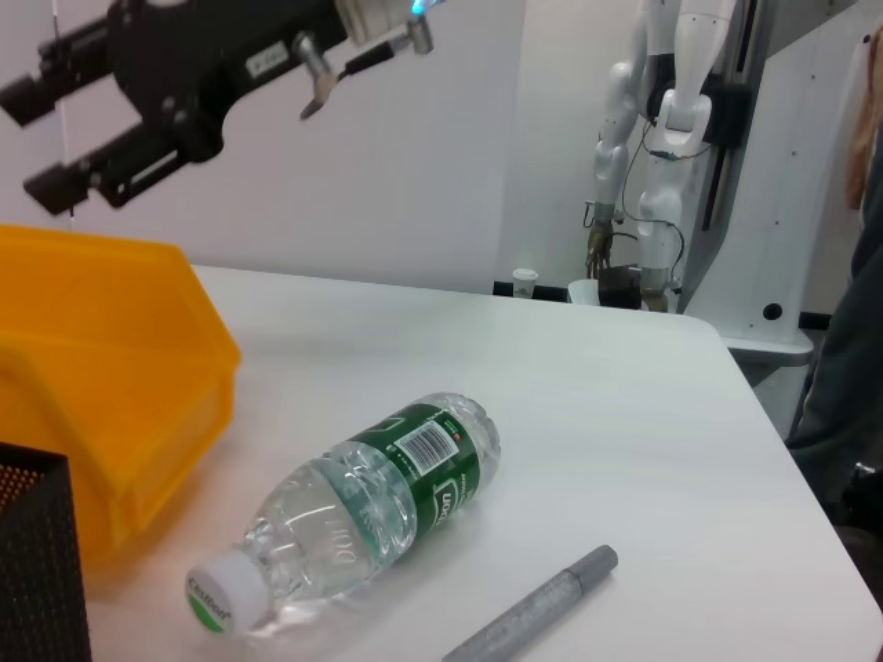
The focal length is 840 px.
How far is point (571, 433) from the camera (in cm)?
54.3
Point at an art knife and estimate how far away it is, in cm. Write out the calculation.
Location: (538, 607)
Opposite edges: (523, 598), (545, 628)
Size in the image = sqrt((545 - 523)^2 + (628 - 598)^2) = 37 px
Real size ≈ 1.5 cm
Depth = focal length * real size / size in the image = 840 * 1.5 / 37 = 34.1 cm
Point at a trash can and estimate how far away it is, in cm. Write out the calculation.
Location: (112, 400)
Opposite edges: (120, 240), (120, 574)
Size in the image = 574 - 240 = 334 px
Real size ≈ 17.2 cm
Depth = focal length * real size / size in the image = 840 * 17.2 / 334 = 43.3 cm
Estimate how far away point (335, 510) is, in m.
0.356
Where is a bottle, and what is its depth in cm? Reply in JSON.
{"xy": [360, 504], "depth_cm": 36.2}
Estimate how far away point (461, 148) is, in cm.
75.3
